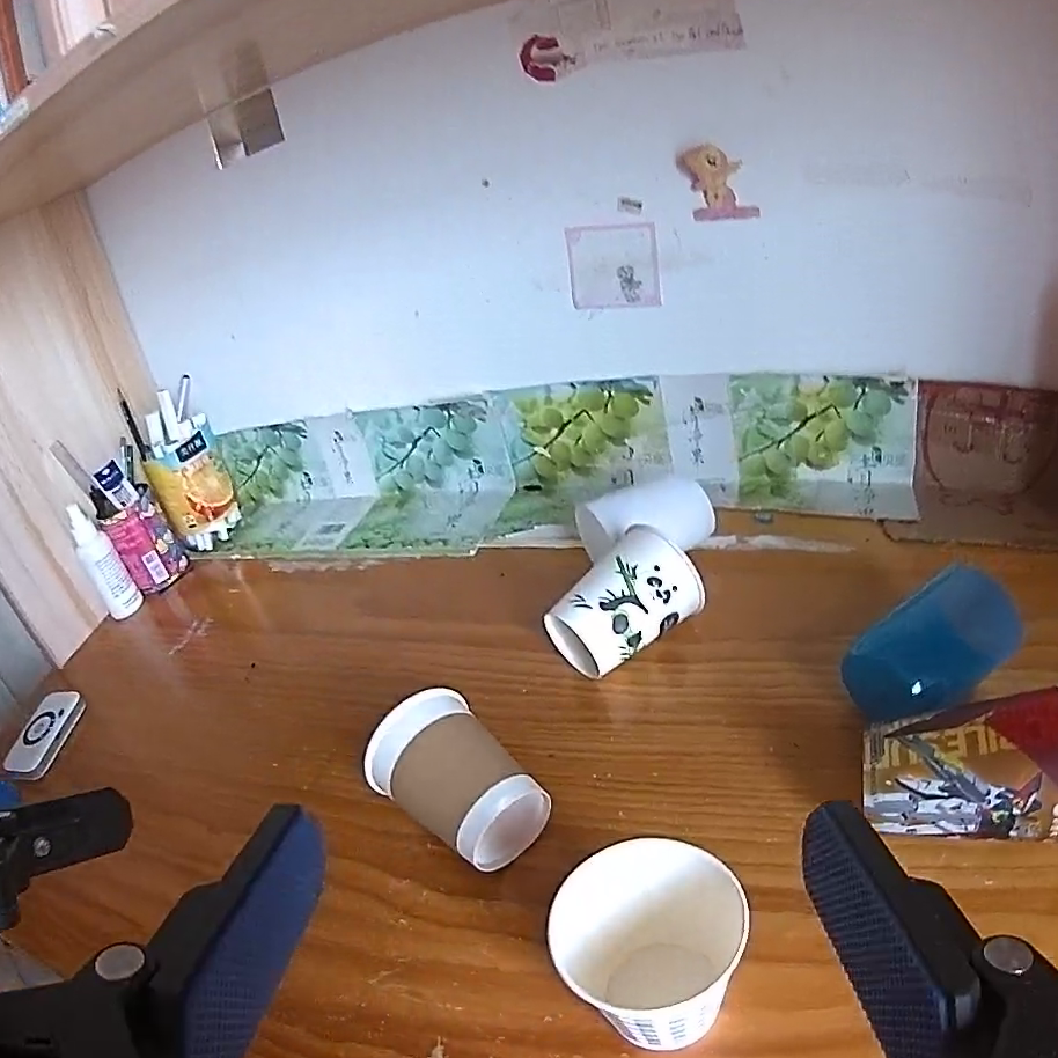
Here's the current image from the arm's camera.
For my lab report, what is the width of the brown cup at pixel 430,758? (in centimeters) approximately 6 centimeters
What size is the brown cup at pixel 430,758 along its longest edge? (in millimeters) approximately 99 millimeters
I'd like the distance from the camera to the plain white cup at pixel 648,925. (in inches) approximately 11 inches
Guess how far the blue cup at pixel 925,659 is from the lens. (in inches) approximately 14 inches
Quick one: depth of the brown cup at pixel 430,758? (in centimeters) approximately 35 centimeters
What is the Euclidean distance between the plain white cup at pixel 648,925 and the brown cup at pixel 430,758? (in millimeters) approximately 137 millimeters
